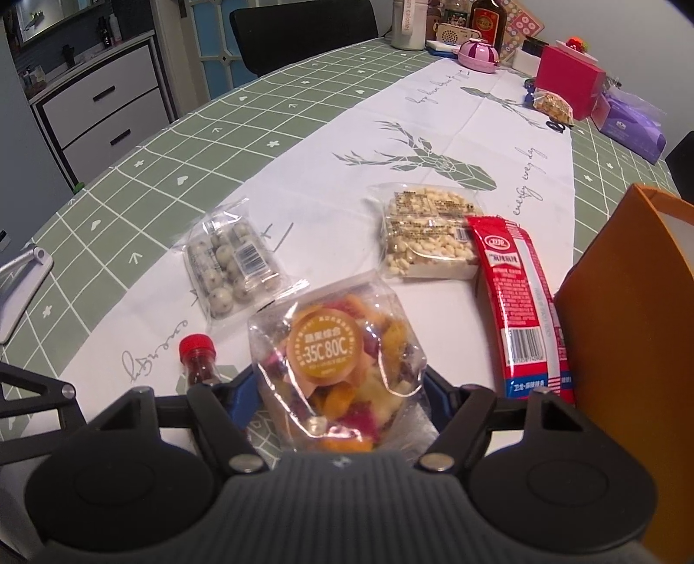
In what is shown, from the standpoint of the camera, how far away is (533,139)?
0.35 meters

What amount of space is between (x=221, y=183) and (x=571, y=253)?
326 millimetres

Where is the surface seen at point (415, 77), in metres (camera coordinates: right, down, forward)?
(0.124, -0.365, 0.458)

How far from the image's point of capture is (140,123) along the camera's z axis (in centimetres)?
139.1

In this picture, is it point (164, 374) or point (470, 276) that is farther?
point (470, 276)

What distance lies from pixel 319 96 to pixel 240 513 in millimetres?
472

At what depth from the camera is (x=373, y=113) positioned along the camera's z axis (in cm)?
36.3

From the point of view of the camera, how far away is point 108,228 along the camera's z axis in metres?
0.25

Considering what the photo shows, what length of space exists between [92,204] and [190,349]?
273 mm

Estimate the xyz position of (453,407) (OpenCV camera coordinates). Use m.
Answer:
(0.033, 0.035, 0.090)

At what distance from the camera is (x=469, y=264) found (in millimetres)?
204

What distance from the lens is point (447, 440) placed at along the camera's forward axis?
2.47 inches

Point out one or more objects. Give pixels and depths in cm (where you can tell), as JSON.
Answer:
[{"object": "red packet", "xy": [520, 303], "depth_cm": 18.0}, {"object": "orange box", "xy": [629, 326]}]

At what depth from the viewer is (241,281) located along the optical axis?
0.629 ft

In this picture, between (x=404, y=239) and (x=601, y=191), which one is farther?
(x=601, y=191)

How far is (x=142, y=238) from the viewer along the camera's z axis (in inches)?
9.58

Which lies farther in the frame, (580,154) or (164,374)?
(580,154)

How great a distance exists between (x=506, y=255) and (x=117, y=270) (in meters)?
0.30
